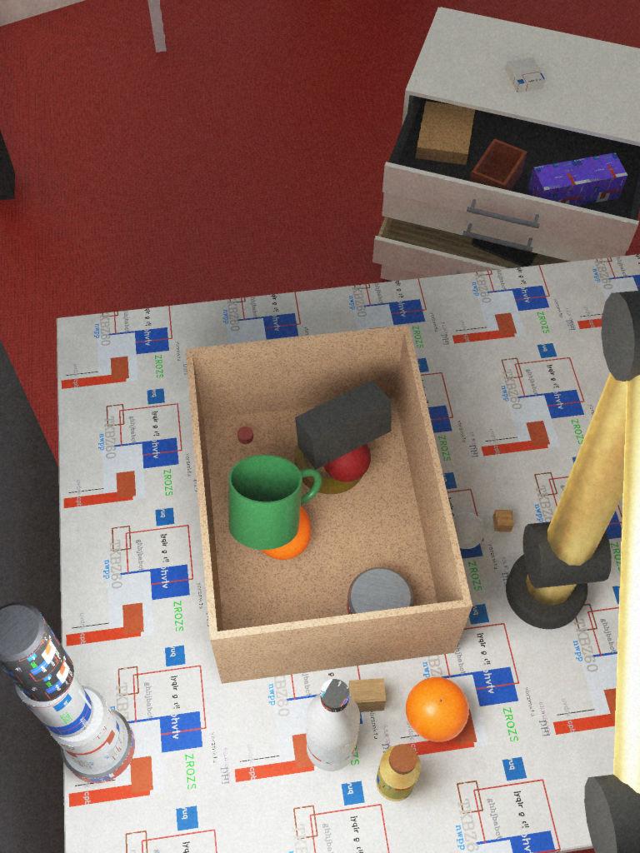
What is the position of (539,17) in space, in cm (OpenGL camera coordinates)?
(70.1, 130.8, -321.6)

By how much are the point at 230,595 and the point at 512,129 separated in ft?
4.981

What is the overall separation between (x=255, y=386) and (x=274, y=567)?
0.838 ft

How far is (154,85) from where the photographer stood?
3.040 metres

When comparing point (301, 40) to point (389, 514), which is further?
point (301, 40)

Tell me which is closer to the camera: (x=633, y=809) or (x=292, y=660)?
(x=633, y=809)

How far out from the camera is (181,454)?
4.727 feet

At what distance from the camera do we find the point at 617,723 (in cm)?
85.1

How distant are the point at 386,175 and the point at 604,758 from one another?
1.406 metres

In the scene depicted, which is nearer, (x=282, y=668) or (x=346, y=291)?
(x=282, y=668)

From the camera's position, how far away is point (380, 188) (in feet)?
9.296

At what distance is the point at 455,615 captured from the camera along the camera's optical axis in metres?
1.169

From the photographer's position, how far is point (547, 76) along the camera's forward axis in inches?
92.21

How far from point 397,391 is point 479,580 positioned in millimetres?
299

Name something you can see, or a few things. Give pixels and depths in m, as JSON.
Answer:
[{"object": "cap", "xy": [245, 435], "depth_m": 1.440}, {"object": "block", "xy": [343, 424], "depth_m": 1.286}]

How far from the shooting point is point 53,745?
1633mm

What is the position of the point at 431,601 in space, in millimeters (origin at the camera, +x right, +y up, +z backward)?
(147, -230, -1328)

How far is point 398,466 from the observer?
1.430 meters
